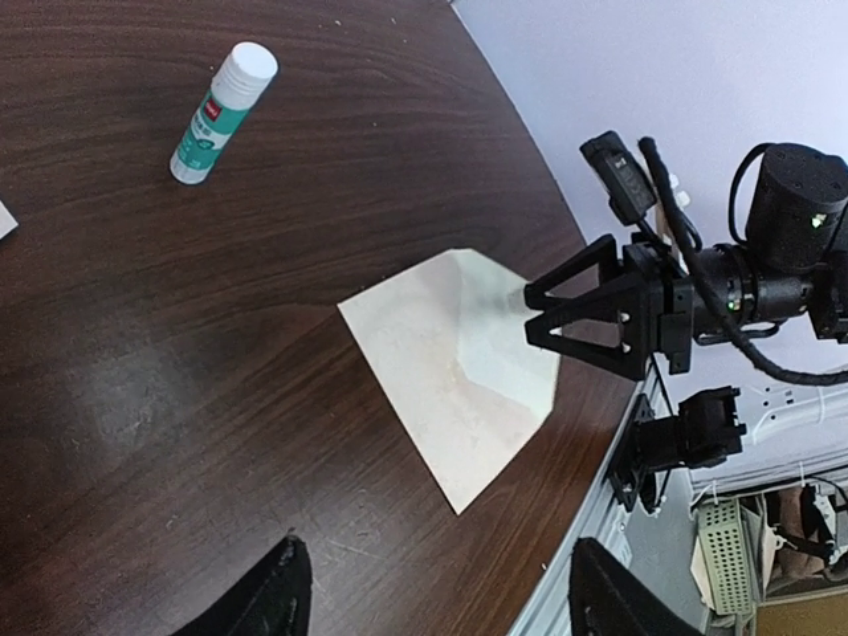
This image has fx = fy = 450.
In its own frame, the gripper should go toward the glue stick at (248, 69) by 8 cm left and 12 cm up.
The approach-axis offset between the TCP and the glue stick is 13 cm.
